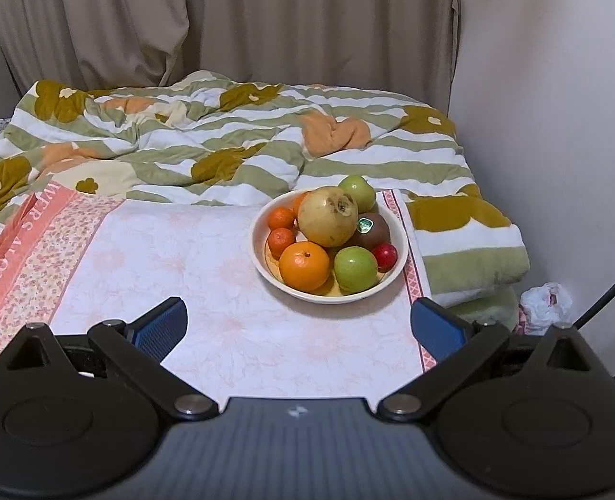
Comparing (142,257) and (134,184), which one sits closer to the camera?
(142,257)

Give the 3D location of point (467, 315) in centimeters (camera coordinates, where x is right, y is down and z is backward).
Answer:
(32.5, 13.7, -66.5)

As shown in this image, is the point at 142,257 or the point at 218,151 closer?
the point at 142,257

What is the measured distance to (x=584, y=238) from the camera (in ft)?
2.051

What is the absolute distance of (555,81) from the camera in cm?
65.6

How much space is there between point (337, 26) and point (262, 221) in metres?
1.185

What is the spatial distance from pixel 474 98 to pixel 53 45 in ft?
6.052

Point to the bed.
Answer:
(196, 148)

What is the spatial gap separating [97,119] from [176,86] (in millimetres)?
415

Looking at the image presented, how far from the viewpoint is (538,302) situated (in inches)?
28.32

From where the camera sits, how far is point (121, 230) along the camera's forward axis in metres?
0.489

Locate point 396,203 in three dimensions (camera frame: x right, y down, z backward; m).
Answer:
(0.139, -0.071, -0.542)

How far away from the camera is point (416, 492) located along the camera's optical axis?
0.130 ft

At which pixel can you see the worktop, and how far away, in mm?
(177, 257), 455 mm

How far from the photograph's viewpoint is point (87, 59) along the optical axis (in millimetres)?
1175

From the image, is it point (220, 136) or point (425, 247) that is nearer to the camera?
point (425, 247)

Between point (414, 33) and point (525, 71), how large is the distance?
0.657 meters

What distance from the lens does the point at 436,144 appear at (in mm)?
995

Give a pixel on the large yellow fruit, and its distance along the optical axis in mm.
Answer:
(327, 217), 393 mm

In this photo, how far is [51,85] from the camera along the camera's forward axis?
97.8cm
